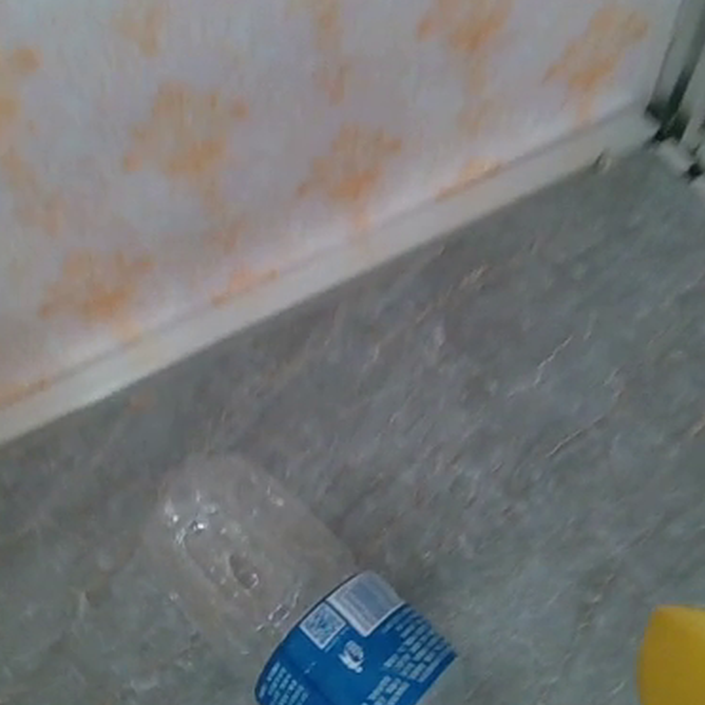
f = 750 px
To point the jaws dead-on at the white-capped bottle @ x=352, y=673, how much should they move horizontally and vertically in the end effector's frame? Right by 2.1 centimetres, then down by 12.6 centimetres.
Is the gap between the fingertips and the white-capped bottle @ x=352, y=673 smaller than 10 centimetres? No.
